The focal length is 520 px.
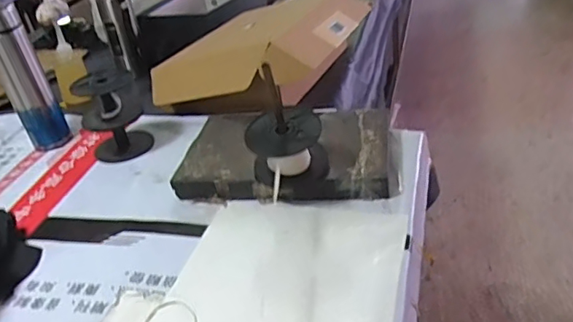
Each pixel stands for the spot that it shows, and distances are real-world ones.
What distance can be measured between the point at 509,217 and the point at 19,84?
1.504 m

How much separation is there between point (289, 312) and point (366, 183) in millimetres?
201

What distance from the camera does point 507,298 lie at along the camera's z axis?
4.791 feet

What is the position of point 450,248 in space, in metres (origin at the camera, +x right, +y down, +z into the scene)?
(0.524, 0.278, 1.653)

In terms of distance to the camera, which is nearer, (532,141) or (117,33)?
(117,33)

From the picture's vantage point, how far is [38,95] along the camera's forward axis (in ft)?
2.809

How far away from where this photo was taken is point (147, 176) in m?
0.778

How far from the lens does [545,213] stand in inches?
67.59

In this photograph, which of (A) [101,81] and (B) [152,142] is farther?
(B) [152,142]

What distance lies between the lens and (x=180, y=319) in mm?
532

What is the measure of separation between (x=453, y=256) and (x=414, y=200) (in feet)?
3.486

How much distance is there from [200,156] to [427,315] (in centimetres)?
99.2

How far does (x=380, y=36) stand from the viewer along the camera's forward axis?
1367mm

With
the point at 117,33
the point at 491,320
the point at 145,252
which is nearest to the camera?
the point at 145,252

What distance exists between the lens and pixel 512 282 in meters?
1.501

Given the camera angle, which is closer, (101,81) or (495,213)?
(101,81)

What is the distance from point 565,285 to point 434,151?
0.823 metres

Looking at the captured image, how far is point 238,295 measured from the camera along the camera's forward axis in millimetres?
551

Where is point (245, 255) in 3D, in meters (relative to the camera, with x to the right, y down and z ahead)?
(-0.048, 0.109, 0.601)

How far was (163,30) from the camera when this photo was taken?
3.959 feet

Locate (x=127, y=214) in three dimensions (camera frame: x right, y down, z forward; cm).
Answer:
(-21.6, 7.3, 70.3)

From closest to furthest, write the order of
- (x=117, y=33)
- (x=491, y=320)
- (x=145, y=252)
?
(x=145, y=252) < (x=117, y=33) < (x=491, y=320)

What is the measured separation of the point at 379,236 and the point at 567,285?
1120 mm
